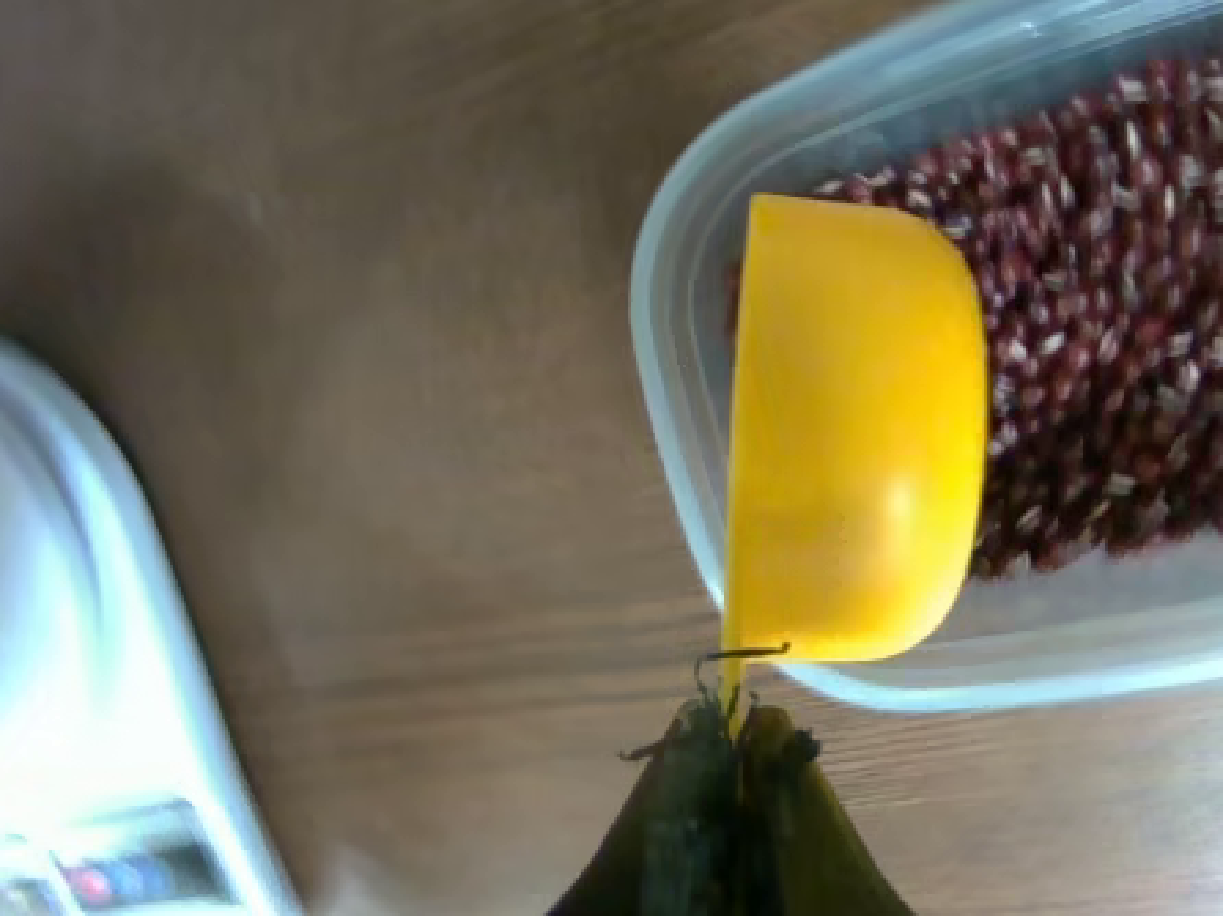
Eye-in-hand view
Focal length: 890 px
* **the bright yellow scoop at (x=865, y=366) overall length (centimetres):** 6.4
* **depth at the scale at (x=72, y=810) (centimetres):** 28.5
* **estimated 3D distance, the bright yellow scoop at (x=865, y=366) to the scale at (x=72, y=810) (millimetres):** 316
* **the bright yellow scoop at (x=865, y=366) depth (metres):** 0.117
